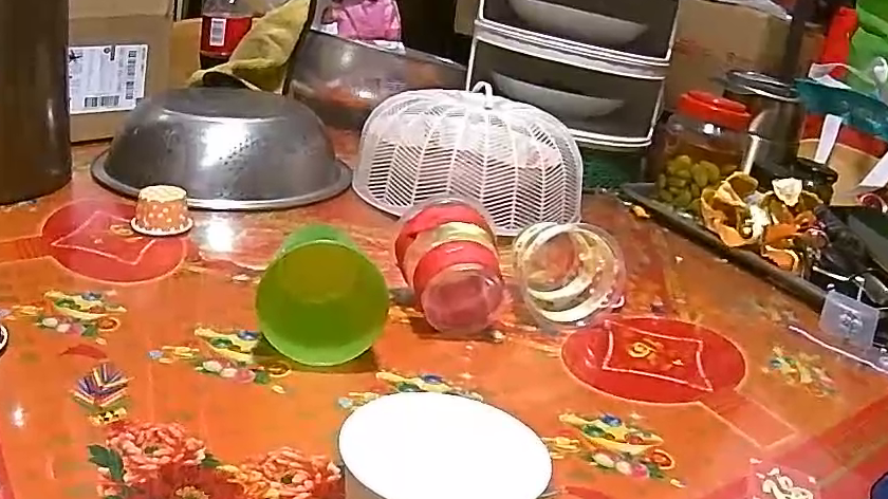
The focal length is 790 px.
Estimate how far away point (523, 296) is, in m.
0.53
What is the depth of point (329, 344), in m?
0.44
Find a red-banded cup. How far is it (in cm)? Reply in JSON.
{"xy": [454, 268], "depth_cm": 47.7}
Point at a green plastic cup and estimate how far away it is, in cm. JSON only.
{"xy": [321, 299], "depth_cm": 43.1}
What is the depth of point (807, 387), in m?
0.52
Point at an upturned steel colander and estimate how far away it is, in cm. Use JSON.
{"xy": [221, 151], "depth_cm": 66.2}
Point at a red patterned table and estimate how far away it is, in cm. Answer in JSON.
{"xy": [660, 442], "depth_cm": 43.3}
